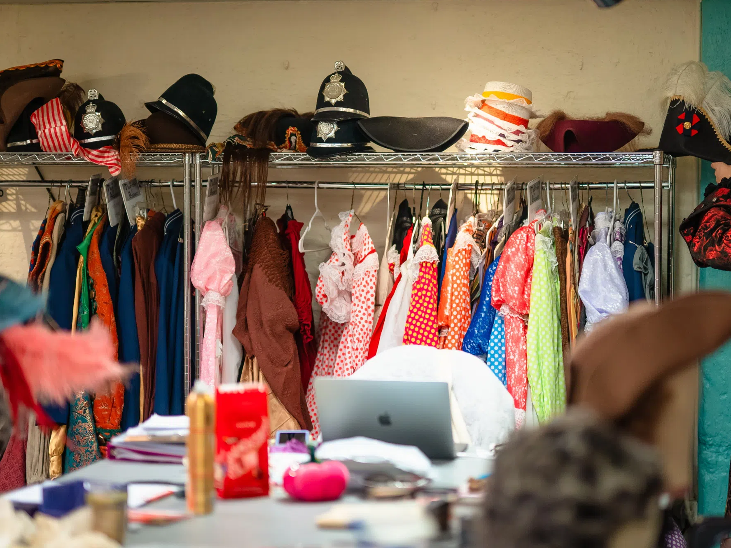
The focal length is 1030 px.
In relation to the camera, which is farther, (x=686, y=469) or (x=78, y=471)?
(x=78, y=471)

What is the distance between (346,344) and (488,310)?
1.96 ft

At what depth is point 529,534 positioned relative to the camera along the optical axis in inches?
50.3

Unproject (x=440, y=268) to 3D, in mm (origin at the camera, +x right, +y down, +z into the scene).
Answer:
(306, -22, 4180)

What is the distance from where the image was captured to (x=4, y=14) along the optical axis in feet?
16.6

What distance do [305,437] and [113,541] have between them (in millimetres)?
968

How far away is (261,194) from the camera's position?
4310mm

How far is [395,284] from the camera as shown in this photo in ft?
13.9

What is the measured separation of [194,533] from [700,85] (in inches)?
109

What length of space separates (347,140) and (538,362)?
117 centimetres

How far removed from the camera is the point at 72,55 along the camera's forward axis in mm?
5006

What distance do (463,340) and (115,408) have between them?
4.87ft

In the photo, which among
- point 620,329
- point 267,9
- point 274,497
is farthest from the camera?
point 267,9

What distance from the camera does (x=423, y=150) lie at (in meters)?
4.10

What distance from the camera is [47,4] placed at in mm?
5031

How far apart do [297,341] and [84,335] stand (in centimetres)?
245

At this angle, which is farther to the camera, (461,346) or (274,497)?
(461,346)

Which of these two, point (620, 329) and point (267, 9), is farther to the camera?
point (267, 9)

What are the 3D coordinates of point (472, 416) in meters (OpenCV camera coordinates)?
(0.32, 0.43, 3.07)

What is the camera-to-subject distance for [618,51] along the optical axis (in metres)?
4.41

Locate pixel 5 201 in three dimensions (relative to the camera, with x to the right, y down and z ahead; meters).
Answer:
(-1.74, -0.35, 5.13)

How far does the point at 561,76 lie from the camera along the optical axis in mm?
4480

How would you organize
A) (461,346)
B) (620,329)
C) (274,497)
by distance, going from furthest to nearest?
(461,346) → (274,497) → (620,329)
